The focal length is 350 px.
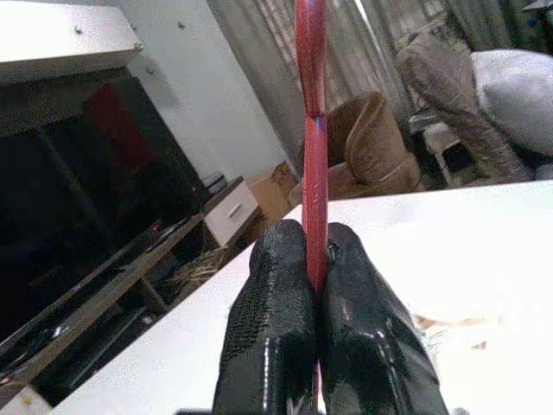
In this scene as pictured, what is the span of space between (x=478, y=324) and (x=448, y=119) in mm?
675

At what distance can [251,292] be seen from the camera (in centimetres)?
6.8

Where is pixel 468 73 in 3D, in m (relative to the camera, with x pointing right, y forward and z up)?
(0.504, 0.925, 0.357)

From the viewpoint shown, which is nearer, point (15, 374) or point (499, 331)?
point (499, 331)

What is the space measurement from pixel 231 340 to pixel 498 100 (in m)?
0.840

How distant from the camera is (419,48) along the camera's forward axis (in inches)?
30.80

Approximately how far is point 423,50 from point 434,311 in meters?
0.698

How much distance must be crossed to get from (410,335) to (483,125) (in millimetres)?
839

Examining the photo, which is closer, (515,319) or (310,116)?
(310,116)

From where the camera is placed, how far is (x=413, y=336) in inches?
2.46

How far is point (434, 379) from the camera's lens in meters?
0.062

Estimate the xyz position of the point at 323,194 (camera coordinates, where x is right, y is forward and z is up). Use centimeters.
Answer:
(0.9, 7.2, 0.3)

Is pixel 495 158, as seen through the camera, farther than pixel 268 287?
Yes

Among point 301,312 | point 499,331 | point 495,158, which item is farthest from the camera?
point 495,158

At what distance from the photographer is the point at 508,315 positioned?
0.233 m

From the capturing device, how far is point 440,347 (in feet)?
0.777

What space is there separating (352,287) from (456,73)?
3.329 ft

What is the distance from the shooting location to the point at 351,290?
66 mm

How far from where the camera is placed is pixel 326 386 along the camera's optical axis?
66 millimetres

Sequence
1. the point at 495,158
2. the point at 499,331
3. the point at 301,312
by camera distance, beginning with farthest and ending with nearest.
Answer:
1. the point at 495,158
2. the point at 499,331
3. the point at 301,312

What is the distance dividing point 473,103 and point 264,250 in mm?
846

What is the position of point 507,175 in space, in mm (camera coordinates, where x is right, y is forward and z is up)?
(504, 767, 72)

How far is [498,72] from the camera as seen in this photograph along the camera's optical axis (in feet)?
2.645
